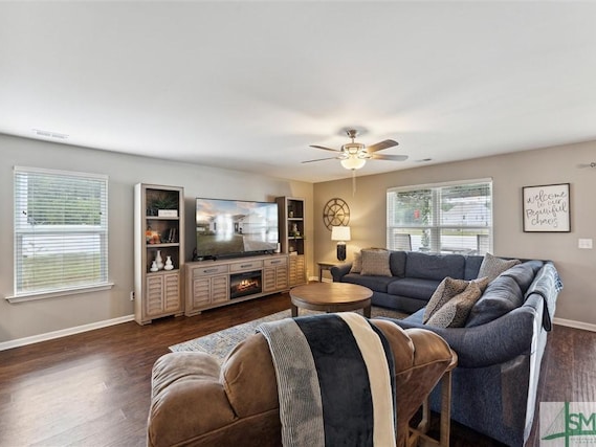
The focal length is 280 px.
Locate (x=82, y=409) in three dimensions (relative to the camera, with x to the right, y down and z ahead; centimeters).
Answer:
(-159, 138, 218)

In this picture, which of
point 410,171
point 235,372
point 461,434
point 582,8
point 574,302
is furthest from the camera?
point 410,171

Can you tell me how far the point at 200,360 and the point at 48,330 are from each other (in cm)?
361

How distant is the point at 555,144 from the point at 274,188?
15.3ft

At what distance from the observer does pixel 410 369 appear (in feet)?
3.44

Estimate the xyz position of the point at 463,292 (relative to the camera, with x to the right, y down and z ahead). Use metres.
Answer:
(1.25, 0.52, 2.06)

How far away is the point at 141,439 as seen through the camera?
1.85 metres

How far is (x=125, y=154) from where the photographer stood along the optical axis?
4.16m

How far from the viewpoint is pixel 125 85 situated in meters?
2.17

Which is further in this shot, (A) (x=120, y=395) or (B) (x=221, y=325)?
(B) (x=221, y=325)

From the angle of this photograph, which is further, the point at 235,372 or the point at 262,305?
the point at 262,305

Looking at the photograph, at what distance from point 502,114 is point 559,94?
452mm

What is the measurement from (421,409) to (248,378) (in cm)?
168

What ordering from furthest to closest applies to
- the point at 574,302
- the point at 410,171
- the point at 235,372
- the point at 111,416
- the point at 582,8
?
1. the point at 410,171
2. the point at 574,302
3. the point at 111,416
4. the point at 582,8
5. the point at 235,372

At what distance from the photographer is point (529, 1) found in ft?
4.28

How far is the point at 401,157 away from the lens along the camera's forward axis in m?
3.16

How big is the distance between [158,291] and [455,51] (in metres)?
4.28

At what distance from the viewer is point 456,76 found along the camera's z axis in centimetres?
197

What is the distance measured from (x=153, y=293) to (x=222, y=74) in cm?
322

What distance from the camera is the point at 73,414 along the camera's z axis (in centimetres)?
214

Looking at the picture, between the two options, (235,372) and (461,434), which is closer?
(235,372)

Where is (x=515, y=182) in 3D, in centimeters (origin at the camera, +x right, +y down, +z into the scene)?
(318, -60, 396)

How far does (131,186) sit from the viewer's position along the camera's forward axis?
422 centimetres
